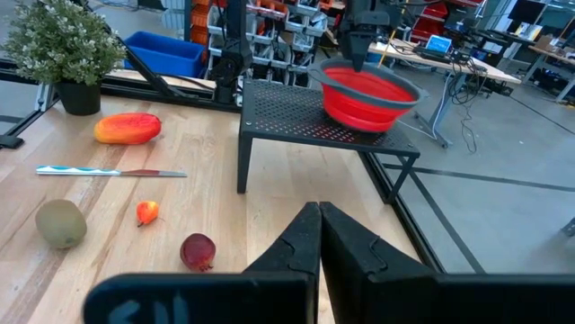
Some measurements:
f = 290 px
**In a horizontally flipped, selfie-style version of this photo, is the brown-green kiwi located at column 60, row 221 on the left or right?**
right

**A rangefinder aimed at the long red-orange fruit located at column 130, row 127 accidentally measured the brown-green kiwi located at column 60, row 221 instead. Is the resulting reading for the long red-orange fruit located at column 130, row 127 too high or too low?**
too low

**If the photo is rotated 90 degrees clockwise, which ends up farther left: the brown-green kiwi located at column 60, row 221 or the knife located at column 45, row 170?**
the brown-green kiwi

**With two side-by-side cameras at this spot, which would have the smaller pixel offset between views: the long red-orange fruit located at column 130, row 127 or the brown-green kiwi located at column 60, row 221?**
the long red-orange fruit

